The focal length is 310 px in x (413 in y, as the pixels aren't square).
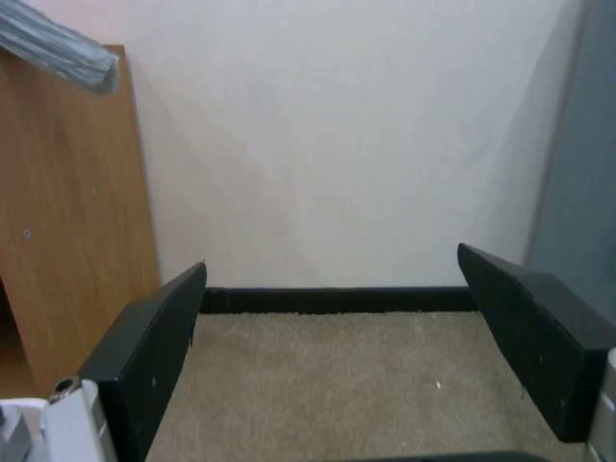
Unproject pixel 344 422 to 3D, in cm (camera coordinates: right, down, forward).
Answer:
(6.4, 24.5, 54.0)

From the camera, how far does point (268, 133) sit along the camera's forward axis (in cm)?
62.2

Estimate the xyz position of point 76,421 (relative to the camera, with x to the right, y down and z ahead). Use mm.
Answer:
(-47, 29, 63)

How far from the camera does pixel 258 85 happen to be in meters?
0.594

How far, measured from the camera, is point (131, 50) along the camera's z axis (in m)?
0.572

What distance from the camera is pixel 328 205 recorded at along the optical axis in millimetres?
670

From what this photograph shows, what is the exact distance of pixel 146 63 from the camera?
1.900 feet

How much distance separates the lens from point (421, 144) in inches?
24.91

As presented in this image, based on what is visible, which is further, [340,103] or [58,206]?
[340,103]

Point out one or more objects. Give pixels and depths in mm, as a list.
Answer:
- bag [61, 54]: 331 mm

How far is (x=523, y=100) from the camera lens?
60.9cm

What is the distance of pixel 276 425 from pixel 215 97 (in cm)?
46.5

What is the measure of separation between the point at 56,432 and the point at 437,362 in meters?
0.677

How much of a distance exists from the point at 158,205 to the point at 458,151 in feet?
2.078

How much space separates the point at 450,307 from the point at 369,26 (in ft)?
1.652

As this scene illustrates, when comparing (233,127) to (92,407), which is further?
(233,127)

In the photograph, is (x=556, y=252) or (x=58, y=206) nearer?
(x=58, y=206)

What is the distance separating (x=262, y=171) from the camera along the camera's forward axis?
2.119 ft
